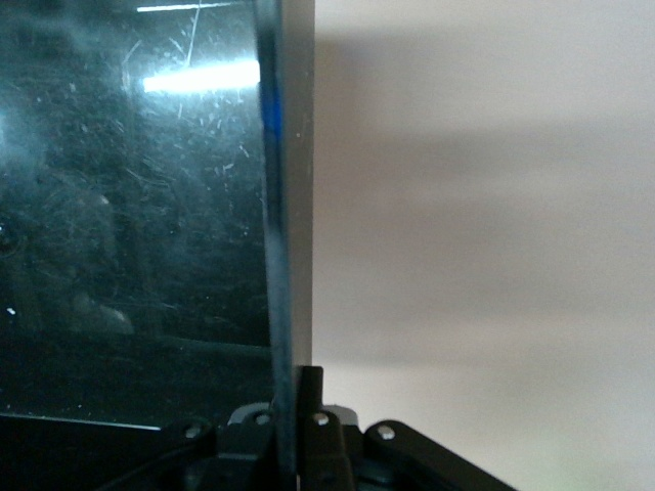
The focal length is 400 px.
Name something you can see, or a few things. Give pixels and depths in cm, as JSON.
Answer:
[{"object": "thin wall", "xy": [281, 205], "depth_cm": 8.7}]

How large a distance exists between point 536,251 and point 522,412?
15.8cm

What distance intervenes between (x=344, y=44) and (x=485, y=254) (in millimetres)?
179

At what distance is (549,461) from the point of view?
37.3 cm

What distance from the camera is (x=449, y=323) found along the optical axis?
0.322m

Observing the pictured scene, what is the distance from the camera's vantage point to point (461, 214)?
288 millimetres

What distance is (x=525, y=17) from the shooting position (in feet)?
0.784

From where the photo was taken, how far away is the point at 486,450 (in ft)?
1.220

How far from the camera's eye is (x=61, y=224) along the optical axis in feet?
0.664

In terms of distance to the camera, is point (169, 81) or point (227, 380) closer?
point (169, 81)

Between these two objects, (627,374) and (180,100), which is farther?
(627,374)

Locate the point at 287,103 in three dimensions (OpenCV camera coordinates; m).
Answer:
(-0.009, -0.030, 0.082)

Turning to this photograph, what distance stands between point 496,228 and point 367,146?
0.113 m

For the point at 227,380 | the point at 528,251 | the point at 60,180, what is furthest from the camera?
the point at 528,251

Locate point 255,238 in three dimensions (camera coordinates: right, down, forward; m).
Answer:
(-0.037, -0.004, 0.198)

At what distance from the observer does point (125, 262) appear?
208 millimetres

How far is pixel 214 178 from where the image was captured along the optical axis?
188 mm

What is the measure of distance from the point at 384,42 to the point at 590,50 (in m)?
0.127
